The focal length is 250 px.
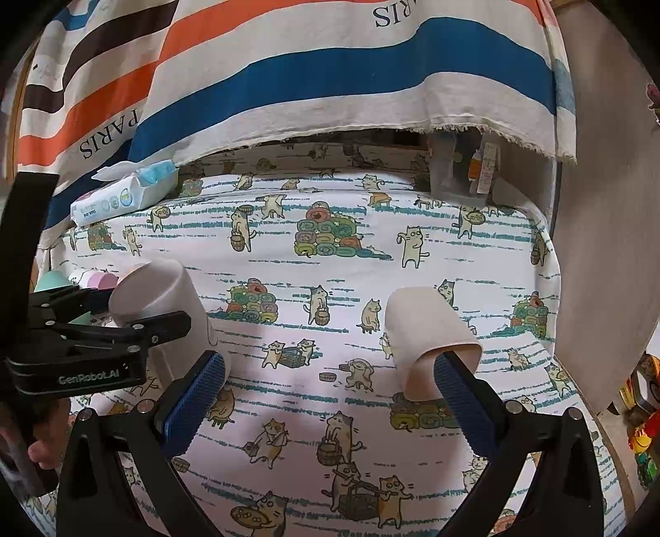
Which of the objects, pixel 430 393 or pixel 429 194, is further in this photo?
pixel 429 194

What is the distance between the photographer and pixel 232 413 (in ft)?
0.616

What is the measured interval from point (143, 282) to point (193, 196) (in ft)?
0.764

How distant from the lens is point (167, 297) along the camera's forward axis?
15.2 cm

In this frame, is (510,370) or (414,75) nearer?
(414,75)

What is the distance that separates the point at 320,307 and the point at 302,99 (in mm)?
257

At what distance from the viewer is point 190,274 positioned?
0.314 m

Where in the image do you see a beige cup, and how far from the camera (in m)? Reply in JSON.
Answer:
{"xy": [429, 335], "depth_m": 0.191}

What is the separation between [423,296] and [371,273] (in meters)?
0.072

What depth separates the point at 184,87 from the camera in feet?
0.793

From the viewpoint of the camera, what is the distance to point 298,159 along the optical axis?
389 millimetres

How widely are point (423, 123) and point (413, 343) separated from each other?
21.2cm

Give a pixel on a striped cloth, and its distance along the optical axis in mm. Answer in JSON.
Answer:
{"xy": [330, 70], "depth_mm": 220}

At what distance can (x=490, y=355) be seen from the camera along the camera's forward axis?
0.813 feet

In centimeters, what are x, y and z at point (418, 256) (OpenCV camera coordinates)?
(10.4, -2.6, 28.4)

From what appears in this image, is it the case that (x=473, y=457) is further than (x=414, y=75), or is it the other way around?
(x=414, y=75)

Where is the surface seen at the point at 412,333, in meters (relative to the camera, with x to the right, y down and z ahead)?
(0.070, 0.047, 0.204)

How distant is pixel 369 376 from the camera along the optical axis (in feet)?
0.770

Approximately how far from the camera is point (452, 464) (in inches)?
5.49
